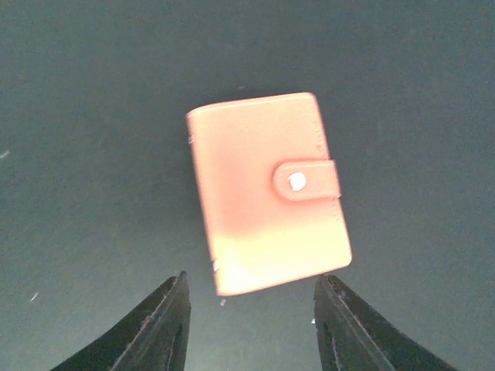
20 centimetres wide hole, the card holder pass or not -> yes
